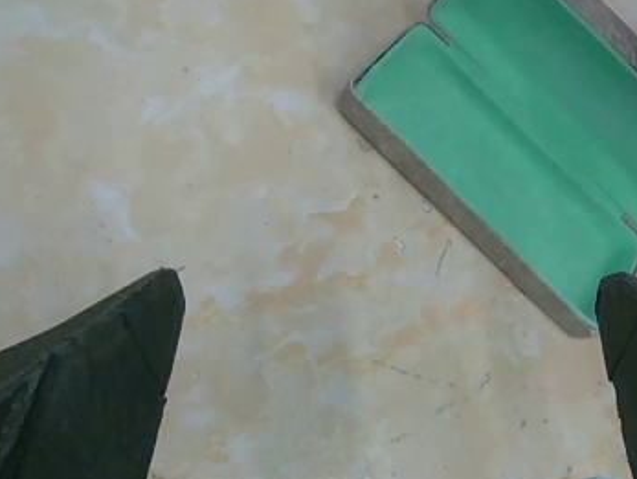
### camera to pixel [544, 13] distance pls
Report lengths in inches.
11.4 in

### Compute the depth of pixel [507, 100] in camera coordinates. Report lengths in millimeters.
330 mm

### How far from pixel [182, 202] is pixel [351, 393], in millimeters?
98 mm

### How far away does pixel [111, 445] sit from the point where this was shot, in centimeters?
11.9 cm

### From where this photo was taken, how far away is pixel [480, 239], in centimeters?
32.1 cm

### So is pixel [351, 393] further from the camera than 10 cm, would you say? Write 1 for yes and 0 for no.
1

